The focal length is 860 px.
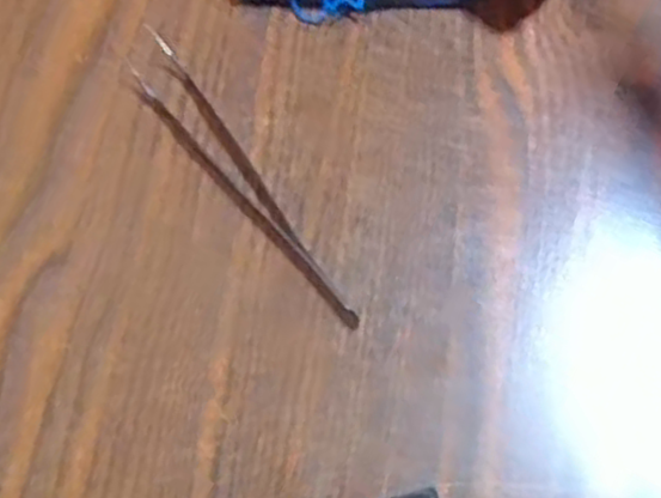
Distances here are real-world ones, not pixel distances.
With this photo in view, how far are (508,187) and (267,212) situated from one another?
0.256 feet

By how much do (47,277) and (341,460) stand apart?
112 millimetres

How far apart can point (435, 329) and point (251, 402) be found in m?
0.061

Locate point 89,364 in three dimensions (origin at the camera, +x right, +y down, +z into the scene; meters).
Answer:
(-0.074, 0.037, 0.279)

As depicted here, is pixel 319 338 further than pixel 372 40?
No

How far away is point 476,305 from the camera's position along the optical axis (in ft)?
0.865

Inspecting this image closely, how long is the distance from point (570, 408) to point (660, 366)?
0.031m

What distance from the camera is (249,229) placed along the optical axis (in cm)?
28.5

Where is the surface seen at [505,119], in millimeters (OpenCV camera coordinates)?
(58, -42, 283)

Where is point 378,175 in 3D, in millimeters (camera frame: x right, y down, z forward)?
(16, -23, 285)

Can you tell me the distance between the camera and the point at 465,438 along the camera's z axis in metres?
0.250

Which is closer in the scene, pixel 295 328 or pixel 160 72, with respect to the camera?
pixel 295 328

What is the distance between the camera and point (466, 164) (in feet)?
0.923

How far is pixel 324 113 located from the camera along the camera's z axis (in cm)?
29.6

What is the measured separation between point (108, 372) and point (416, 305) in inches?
3.86

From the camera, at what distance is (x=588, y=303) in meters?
0.258

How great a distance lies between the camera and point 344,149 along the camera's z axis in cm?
29.0

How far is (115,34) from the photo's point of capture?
0.318 metres

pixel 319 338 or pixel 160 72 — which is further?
pixel 160 72

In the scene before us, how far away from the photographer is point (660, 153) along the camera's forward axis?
0.272 meters

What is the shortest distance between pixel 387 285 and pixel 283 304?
3.3cm
